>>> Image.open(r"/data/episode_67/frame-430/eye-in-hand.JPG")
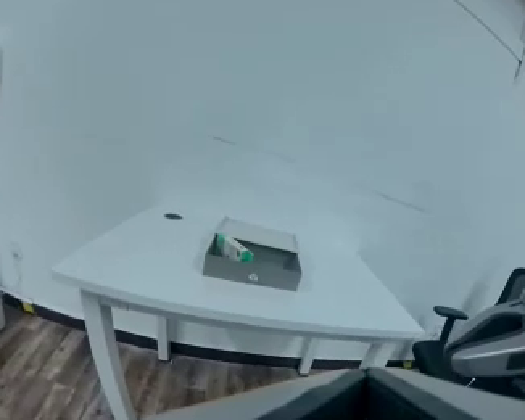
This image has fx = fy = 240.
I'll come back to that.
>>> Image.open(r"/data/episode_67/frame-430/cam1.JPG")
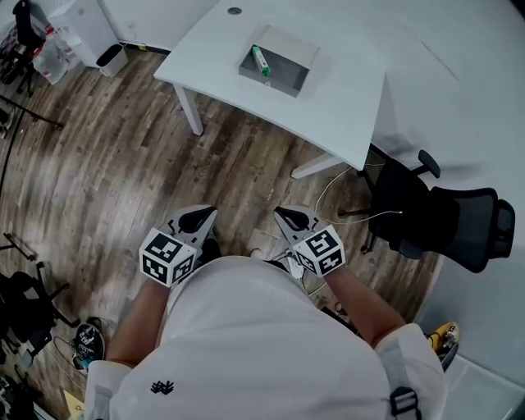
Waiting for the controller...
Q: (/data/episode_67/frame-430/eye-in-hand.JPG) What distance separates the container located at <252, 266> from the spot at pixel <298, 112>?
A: 64.5 centimeters.
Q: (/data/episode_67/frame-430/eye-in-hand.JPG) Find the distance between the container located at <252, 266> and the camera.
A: 58.2 centimeters.
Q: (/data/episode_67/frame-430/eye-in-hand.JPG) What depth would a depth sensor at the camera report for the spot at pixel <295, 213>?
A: 101.6 centimeters.
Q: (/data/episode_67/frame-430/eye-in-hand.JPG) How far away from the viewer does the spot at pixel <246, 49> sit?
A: 91.4 centimeters.
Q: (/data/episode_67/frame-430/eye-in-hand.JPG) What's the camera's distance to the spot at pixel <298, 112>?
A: 94.2 centimeters.
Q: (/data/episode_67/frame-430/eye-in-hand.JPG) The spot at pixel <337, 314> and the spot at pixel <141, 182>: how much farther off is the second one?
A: 50.9 centimeters.
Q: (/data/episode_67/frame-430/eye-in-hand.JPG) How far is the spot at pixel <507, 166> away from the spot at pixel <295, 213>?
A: 121.2 centimeters.
